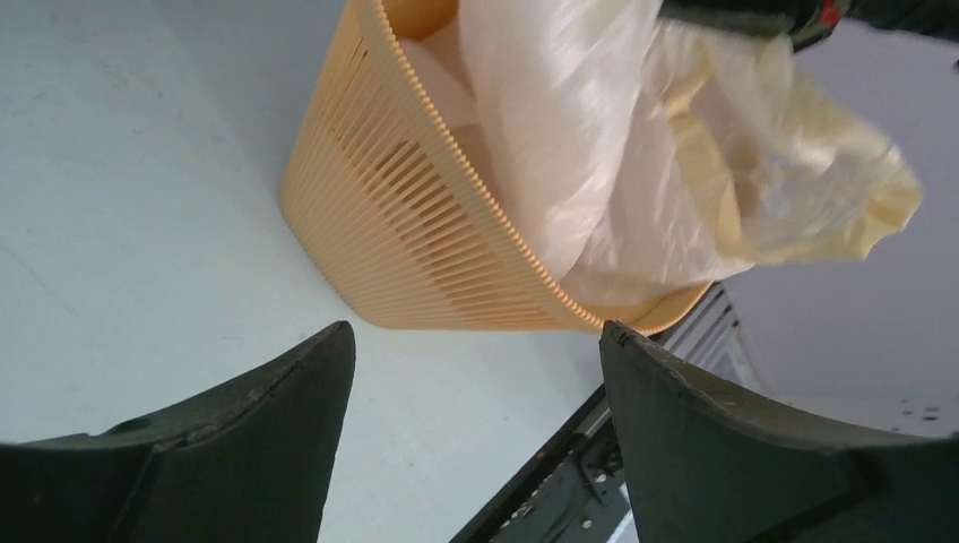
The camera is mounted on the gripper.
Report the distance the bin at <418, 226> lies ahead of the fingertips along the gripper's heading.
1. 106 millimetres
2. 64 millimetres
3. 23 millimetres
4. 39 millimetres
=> 1
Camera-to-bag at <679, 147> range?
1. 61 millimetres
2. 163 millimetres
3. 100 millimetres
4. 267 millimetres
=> 4
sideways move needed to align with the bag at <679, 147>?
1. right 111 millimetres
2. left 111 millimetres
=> 1
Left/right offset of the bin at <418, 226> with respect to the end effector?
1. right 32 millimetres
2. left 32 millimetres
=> 2
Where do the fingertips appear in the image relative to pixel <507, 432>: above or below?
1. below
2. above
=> 2
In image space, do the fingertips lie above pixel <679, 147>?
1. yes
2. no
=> 2
